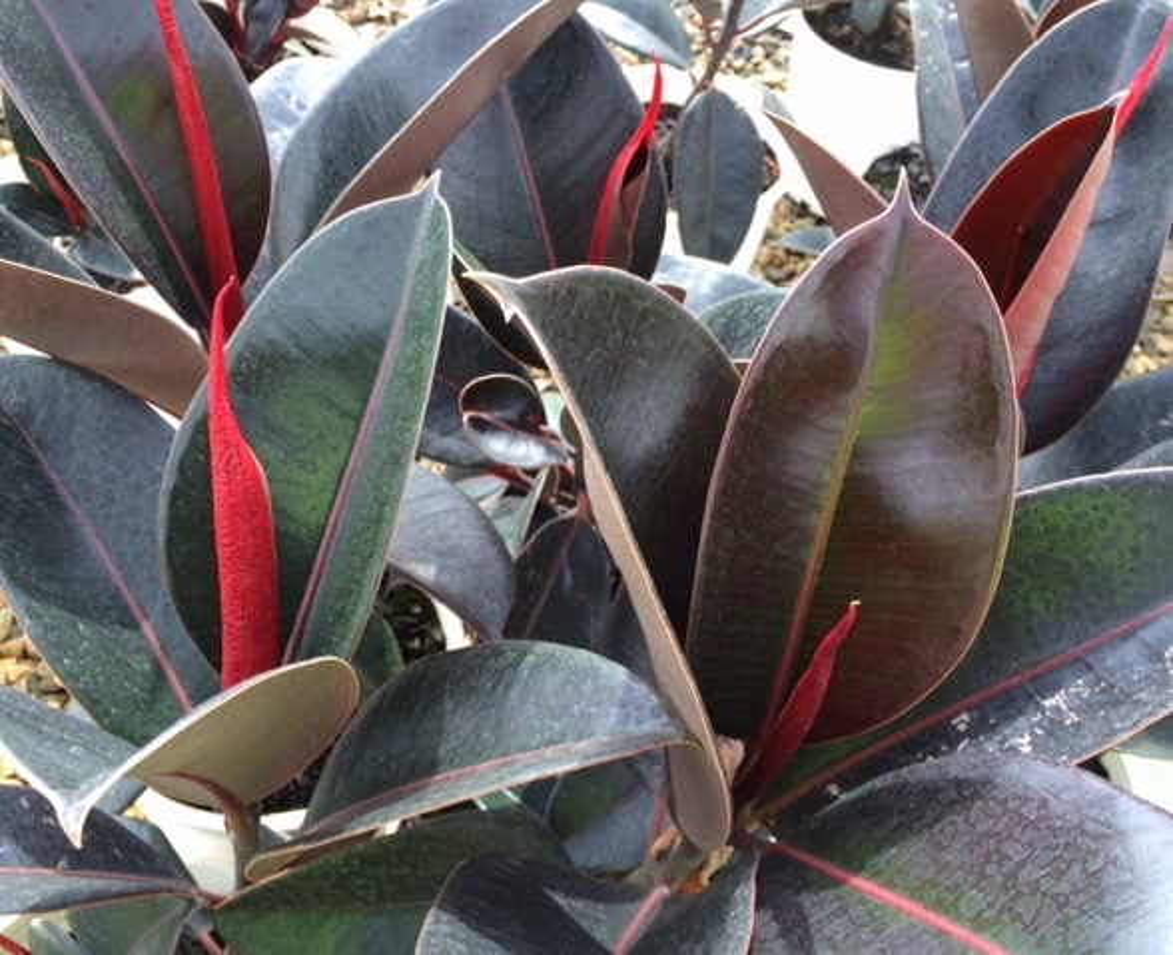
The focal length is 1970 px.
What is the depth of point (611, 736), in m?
0.56
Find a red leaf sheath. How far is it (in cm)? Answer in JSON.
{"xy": [240, 527], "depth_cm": 57.2}
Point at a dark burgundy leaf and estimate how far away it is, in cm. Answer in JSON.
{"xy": [541, 156], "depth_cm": 80.1}
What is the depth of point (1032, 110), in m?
0.75
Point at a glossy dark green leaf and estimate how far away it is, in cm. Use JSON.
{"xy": [639, 467], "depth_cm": 60.2}
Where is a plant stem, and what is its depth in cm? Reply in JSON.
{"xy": [242, 836], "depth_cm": 68.0}
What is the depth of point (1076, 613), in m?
0.63
